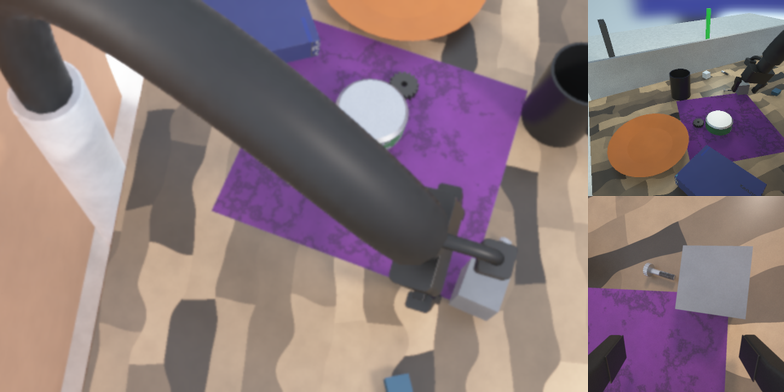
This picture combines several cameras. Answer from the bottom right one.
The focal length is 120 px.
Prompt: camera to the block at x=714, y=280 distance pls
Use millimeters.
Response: 77 mm from the camera.

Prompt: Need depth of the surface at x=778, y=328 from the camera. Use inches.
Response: Estimated at 4.1 in.

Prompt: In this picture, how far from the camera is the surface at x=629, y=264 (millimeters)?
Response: It's about 146 mm away.

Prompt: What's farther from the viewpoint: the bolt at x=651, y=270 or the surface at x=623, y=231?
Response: The surface at x=623, y=231 lies farther out.

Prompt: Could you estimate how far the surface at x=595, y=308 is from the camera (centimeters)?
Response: Somewhere near 15.4 cm.

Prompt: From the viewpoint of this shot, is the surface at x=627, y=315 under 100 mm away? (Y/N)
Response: N

